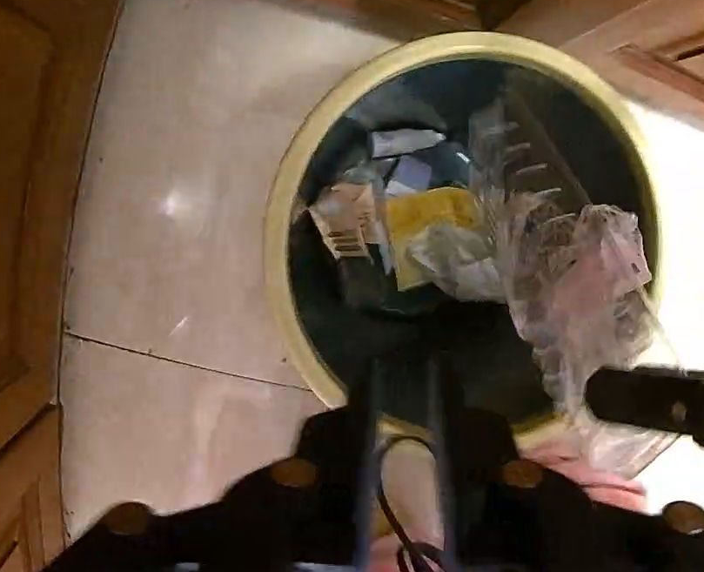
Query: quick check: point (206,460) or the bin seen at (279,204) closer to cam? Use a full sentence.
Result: Point (206,460) and the bin seen at (279,204) differ in depth, and the closer of them is the bin seen at (279,204).
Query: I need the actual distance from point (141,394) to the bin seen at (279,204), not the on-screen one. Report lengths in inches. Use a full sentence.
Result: A straight line from point (141,394) to the bin seen at (279,204) would be 13.1 inches long.
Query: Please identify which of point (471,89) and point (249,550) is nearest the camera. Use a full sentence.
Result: Measured from the camera, the closer of point (471,89) and point (249,550) is point (249,550).
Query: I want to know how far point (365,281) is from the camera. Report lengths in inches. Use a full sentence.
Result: From where the picture was taken, point (365,281) is about 16.1 inches away.
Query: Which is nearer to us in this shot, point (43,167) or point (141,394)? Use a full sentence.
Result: The nearer to the camera, of point (43,167) and point (141,394), is point (43,167).
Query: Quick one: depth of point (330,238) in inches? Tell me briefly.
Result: The z-distance from the camera to point (330,238) is 15.8 inches.
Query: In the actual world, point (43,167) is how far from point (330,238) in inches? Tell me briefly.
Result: The straight-line distance between point (43,167) and point (330,238) is 9.2 inches.
